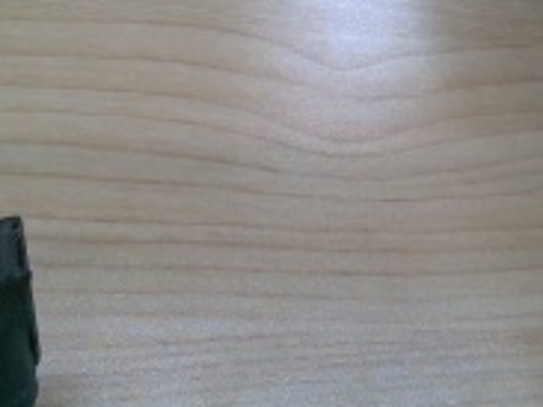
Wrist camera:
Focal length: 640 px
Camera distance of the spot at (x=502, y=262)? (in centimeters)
13.2
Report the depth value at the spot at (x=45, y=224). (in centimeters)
12.0
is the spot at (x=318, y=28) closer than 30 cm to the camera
Yes
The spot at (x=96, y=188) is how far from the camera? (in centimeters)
12.7
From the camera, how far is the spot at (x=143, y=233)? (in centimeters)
12.2
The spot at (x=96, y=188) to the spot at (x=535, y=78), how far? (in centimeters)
11.9
